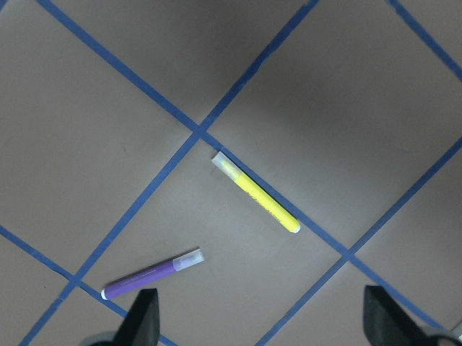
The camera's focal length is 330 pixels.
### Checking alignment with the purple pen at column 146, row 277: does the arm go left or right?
Left

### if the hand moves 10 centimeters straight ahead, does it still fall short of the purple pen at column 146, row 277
Yes

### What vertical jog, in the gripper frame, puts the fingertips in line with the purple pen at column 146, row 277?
Down by 8.9 centimeters

